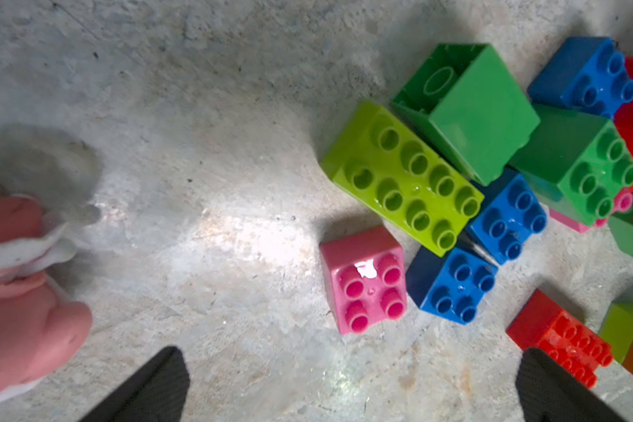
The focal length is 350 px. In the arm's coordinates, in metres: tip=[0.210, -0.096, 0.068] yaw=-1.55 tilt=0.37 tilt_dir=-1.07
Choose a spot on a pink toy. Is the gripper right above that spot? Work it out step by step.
Pink toy: at (363, 258)
Going straight down, the gripper lands at: (306, 243)
Gap right in the image ≈ 0.018 m
Gap up in the image ≈ 0.001 m
Image right, in the arm's axes = (cos(yaw), sin(yaw)) = (cos(-1.55), sin(-1.55)) = (0.021, -1.000)
Image up, in the arm's axes = (-sin(yaw), cos(yaw)) = (1.000, 0.021)
Move = gap right · image right + gap up · image up = 0.018 · (0.021, -1.000) + 0.001 · (1.000, 0.021) = (0.001, -0.018) m
Target = tip + move = (0.210, -0.096) + (0.001, -0.018) = (0.211, -0.114) m
Distance to move = √(0.001² + (-0.018)²) = 0.018 m
Lined up (within 0.02 m)? 0.018 < 0.02, so yes
